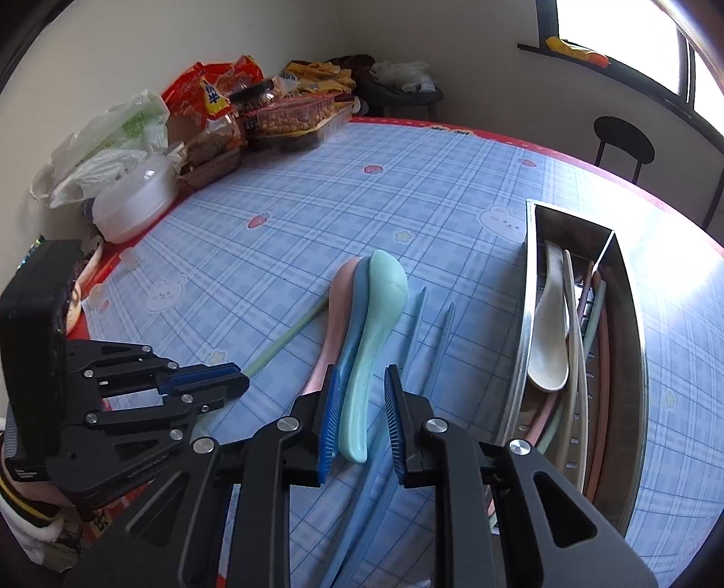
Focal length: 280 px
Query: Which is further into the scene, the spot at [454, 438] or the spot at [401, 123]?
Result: spot at [401, 123]
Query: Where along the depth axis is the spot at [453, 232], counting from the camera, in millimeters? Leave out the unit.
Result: 239
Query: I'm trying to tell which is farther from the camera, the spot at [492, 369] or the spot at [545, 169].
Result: spot at [545, 169]
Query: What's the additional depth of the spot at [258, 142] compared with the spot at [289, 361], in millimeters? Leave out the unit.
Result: 276
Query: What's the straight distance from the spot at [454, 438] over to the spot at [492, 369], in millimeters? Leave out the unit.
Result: 105
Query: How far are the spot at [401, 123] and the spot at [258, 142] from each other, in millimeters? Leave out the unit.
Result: 283
